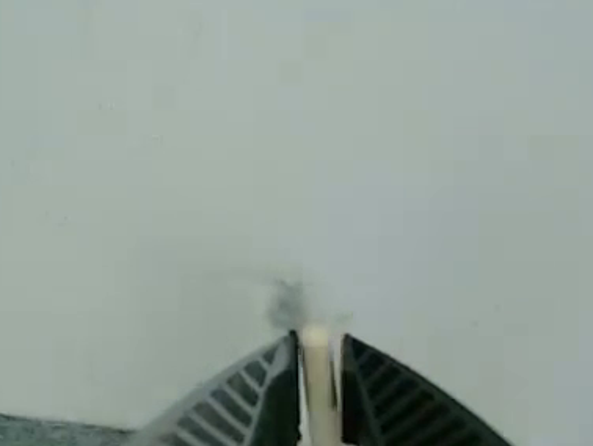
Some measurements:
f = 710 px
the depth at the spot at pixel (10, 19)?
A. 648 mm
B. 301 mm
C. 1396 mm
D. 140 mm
B
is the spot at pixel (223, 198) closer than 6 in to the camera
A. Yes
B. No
B
